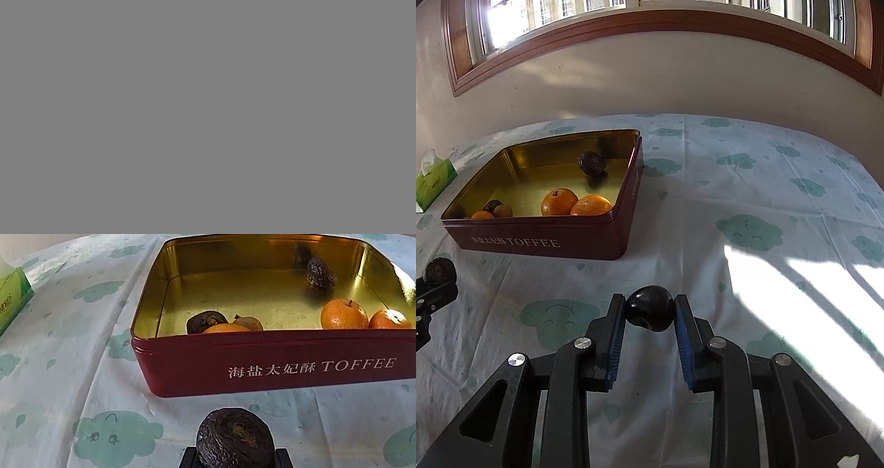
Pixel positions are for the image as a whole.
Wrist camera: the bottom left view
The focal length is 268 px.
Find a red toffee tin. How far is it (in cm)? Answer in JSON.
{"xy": [291, 365], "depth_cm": 16.7}
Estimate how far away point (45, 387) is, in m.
0.191
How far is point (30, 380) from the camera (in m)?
0.197
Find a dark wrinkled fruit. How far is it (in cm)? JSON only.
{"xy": [236, 445], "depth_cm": 10.7}
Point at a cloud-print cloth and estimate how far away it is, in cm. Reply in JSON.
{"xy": [16, 439], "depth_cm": 15.8}
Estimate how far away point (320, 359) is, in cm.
16.5
